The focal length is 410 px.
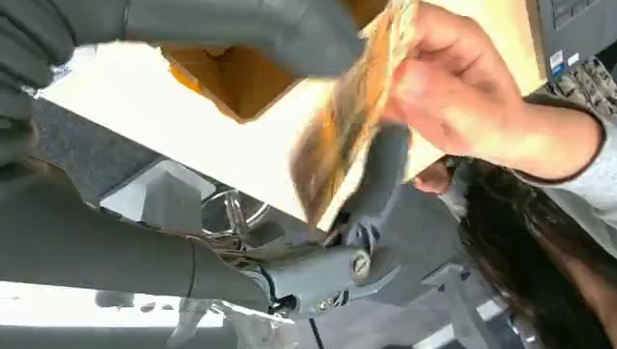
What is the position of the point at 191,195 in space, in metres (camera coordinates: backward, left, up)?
(-1.552, 0.437, -0.075)

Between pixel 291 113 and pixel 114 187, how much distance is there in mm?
1253

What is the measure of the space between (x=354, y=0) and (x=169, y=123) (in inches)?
9.39

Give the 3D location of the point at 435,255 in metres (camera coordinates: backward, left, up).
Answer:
(-3.303, -1.013, -0.641)

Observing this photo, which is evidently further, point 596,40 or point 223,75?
point 596,40

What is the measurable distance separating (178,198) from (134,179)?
16.3 cm

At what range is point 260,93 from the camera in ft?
0.765

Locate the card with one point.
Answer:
(357, 97)

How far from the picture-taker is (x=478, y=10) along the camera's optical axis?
42.7cm

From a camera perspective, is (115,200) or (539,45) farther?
(115,200)

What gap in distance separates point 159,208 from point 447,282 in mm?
2983

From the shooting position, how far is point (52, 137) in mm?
1246

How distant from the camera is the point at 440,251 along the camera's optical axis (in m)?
3.307

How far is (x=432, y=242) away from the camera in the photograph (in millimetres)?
3103

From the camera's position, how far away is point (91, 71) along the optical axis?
1.049ft

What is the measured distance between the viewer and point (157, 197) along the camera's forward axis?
142.2cm

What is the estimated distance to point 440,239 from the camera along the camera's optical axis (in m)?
3.130

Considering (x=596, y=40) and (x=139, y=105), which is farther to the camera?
(x=596, y=40)
